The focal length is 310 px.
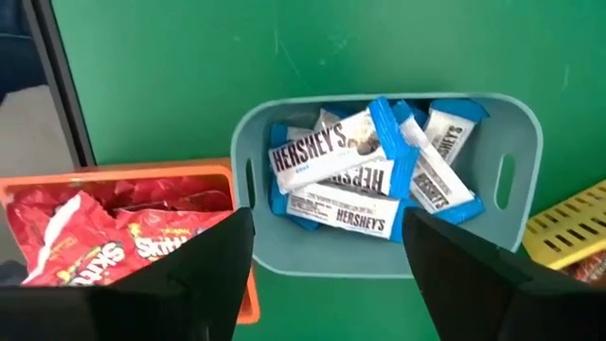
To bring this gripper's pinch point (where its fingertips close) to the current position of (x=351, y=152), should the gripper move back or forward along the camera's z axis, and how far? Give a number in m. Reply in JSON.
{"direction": "forward", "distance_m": 0.071}

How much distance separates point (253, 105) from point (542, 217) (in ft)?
0.706

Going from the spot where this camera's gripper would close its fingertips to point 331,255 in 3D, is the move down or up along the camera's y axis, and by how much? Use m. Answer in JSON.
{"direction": "down", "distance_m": 0.035}

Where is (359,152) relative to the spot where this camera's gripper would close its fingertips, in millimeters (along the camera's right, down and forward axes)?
(23, -29, 69)

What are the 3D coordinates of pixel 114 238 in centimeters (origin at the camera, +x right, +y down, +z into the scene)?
(-12.5, 4.5, 20.3)

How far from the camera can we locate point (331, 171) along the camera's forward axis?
7.33 inches

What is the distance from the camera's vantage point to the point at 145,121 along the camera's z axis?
224 mm

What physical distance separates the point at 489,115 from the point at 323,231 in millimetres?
127

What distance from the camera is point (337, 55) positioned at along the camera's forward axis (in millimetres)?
198

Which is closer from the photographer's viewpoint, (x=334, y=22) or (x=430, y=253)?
(x=430, y=253)

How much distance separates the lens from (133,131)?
0.227m

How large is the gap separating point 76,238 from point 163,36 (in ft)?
0.469

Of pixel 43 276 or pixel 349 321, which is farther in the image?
pixel 349 321

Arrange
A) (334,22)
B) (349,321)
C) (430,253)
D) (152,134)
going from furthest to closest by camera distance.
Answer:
(349,321) → (152,134) → (334,22) → (430,253)

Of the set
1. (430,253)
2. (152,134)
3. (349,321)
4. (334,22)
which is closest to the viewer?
(430,253)

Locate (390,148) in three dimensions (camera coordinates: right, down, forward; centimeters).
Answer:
(4.8, -1.2, 16.9)

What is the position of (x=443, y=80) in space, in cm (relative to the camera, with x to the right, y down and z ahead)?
(9.1, -5.8, 19.7)

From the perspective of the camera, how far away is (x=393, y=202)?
0.615 ft

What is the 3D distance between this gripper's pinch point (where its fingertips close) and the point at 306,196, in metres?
0.095

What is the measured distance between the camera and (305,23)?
193mm

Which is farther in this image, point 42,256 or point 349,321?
point 349,321

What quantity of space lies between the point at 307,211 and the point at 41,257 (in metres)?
0.174

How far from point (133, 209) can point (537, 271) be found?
0.211m

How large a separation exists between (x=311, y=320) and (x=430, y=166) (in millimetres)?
174

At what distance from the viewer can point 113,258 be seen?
0.207 meters

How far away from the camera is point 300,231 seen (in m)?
0.219

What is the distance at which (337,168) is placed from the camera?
0.185m
